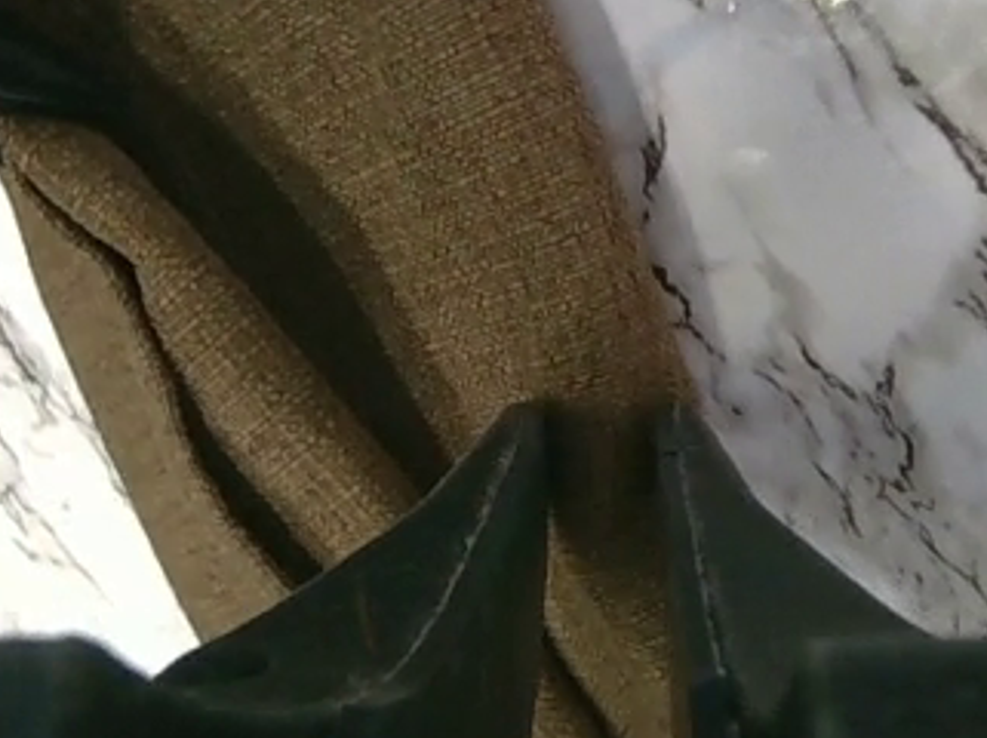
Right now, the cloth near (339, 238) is 44 mm from the gripper tips.
